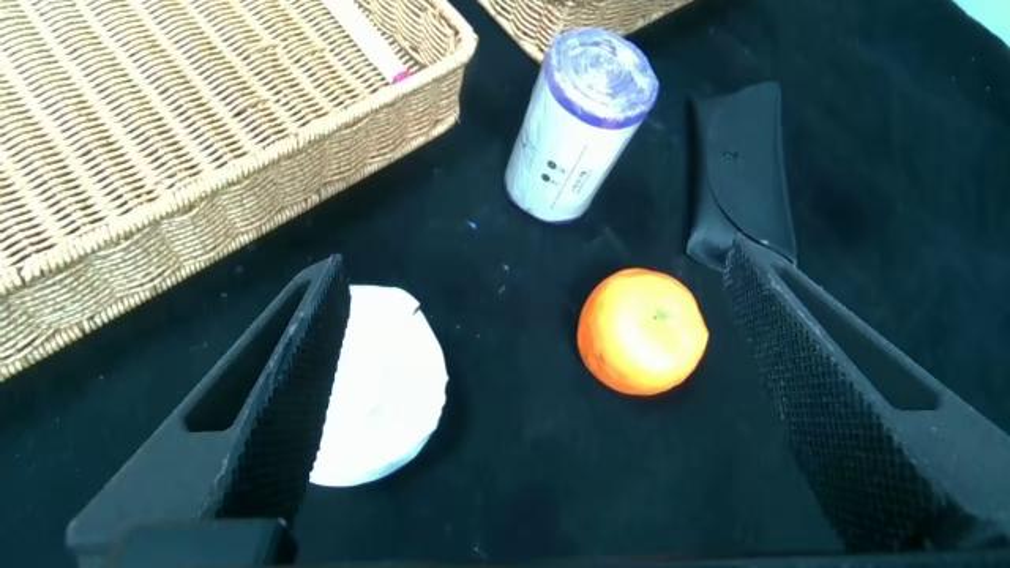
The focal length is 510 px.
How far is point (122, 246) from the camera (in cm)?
23.9
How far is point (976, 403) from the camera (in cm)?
37.0
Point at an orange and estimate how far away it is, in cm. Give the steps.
Position in the image: (643, 332)
Edges: (581, 312), (702, 353)
Size in the image = sqrt((702 - 581)^2 + (353 - 312)^2) = 128 px
Real size ≈ 7.2 cm
Distance = focal length * real size / size in the image = 510 * 7.2 / 128 = 28.7 cm
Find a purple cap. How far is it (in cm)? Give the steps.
Position in the image: (597, 70)
Edges: (553, 46), (648, 110)
Size in the image = sqrt((648 - 553)^2 + (110 - 46)^2) = 115 px
Real size ≈ 6.1 cm
Distance = focal length * real size / size in the image = 510 * 6.1 / 115 = 27.1 cm
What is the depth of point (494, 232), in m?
0.34
